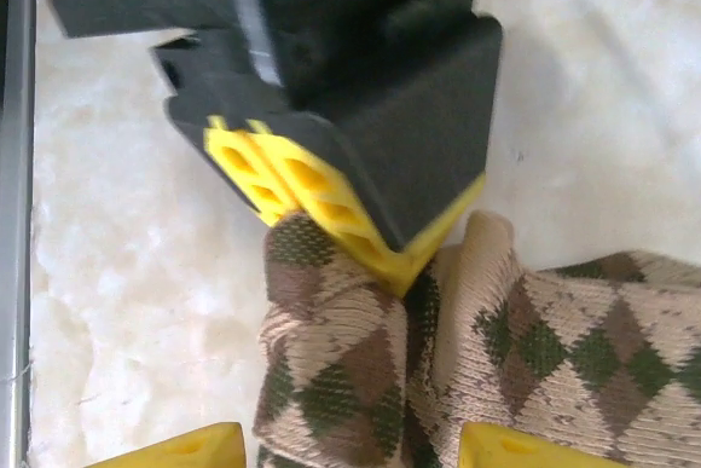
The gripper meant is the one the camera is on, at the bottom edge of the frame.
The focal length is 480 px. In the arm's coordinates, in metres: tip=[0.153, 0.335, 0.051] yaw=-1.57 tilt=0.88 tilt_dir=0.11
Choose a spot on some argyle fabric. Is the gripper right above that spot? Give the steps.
Argyle fabric: at (604, 356)
Spot straight below the gripper: (353, 448)
Gap right in the picture ≈ 0.064 m
Gap up in the picture ≈ 0.023 m
Picture right, in the arm's axes = (cos(yaw), sin(yaw)) = (cos(-1.57), sin(-1.57)) = (0.001, -1.000)
Picture up, in the arm's axes = (-sin(yaw), cos(yaw)) = (1.000, 0.001)
Move = gap right × picture right + gap up × picture up = 0.064 × (0.001, -1.000) + 0.023 × (1.000, 0.001) = (0.023, -0.064) m
Target = tip + move = (0.153, 0.335) + (0.023, -0.064) = (0.176, 0.271) m
Length of the move = √(0.023² + (-0.064)²) = 0.068 m
Lined up (within 0.02 m)? 0.068 ≥ 0.02, so no
